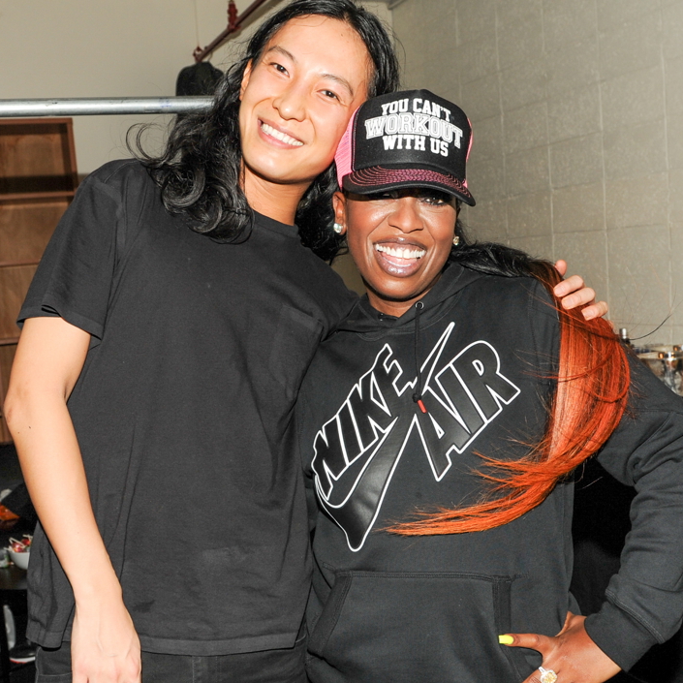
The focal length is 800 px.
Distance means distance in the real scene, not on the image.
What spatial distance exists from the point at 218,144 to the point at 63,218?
338mm

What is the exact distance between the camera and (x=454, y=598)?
1132mm

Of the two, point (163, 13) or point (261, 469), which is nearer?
point (261, 469)

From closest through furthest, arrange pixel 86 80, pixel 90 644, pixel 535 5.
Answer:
pixel 90 644, pixel 535 5, pixel 86 80

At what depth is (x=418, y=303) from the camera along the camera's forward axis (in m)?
1.31

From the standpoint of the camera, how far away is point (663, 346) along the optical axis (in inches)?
129

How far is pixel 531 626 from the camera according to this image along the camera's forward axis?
114 centimetres

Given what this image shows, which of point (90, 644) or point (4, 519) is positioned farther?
point (4, 519)

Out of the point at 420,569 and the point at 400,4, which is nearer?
the point at 420,569

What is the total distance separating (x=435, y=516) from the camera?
3.79ft

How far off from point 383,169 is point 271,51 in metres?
0.27

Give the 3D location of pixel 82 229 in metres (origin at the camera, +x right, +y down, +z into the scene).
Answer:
(-0.36, -0.15, 1.11)

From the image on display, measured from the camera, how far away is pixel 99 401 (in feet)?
3.67

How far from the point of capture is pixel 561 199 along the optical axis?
4010mm

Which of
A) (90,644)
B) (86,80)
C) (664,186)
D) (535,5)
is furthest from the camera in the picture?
(86,80)

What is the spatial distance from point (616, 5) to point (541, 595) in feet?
10.4

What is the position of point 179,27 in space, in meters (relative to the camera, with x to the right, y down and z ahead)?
(-1.10, -2.14, 5.52)

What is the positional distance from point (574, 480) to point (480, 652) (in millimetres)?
306

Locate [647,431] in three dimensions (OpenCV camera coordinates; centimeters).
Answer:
(44, 13, 115)

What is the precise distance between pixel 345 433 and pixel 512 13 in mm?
3701

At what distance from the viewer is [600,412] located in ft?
3.75

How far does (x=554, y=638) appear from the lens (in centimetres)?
113

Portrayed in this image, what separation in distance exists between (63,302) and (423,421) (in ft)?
1.78
